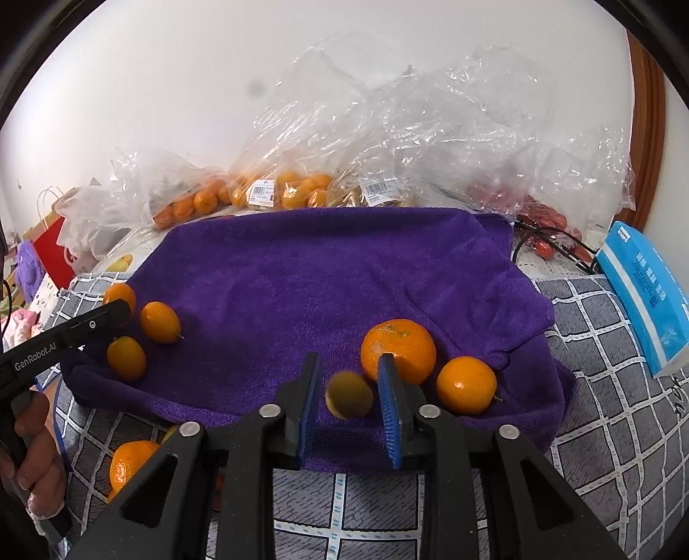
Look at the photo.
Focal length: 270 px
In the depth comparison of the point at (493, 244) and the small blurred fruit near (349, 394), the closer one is the small blurred fruit near (349, 394).
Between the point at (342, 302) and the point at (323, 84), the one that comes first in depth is the point at (342, 302).
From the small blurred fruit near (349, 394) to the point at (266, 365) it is 6.5 centimeters.
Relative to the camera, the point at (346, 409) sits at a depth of 12.3 centimeters.
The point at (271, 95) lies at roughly 26.3 centimeters from the camera.
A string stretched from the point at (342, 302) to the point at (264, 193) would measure 21.8 centimeters.
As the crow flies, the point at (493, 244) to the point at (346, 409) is 16.2 centimeters.
